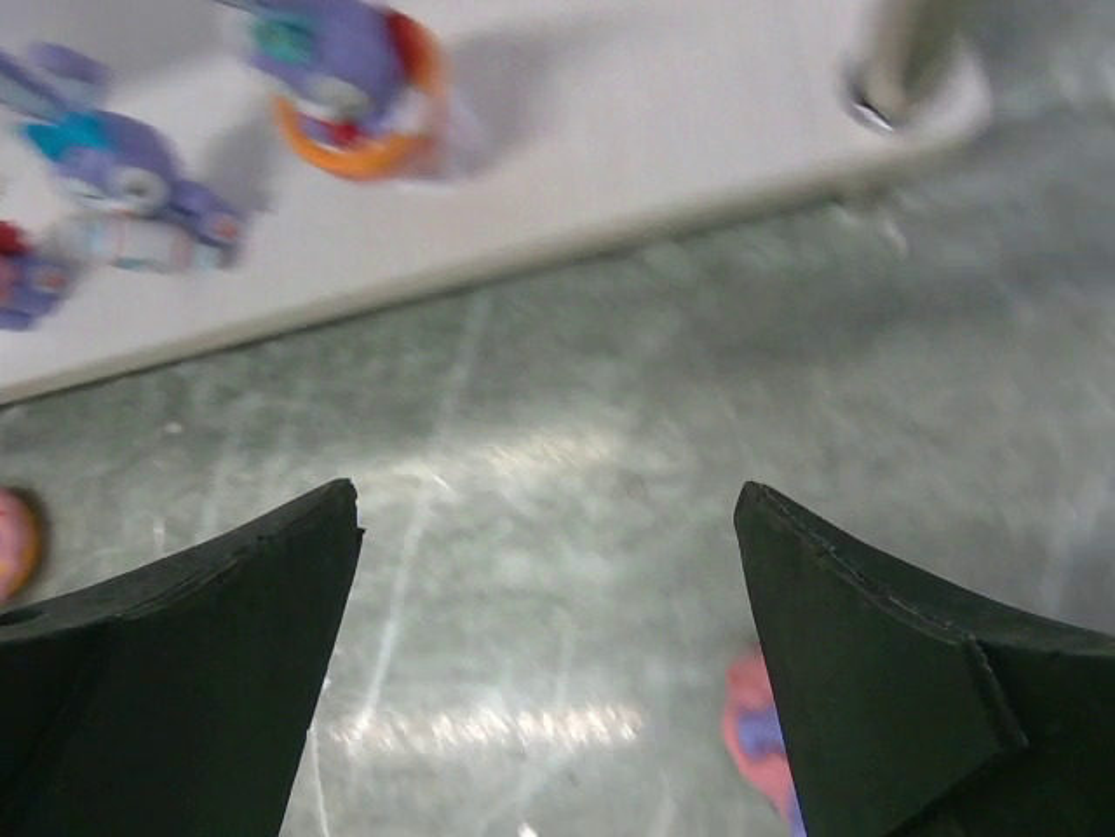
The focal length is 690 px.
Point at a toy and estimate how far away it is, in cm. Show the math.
Pixel: (114, 164)
Edges: (68, 196), (147, 124)
Size in the image = √((147 - 68)² + (196 - 124)²) = 107 px
True size ≈ 3.4 cm
Distance from the camera = focal length · true size / size in the image = 690 · 3.4 / 107 = 21.9 cm
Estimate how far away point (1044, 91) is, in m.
0.24
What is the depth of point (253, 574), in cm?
10.2
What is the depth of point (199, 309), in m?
0.25
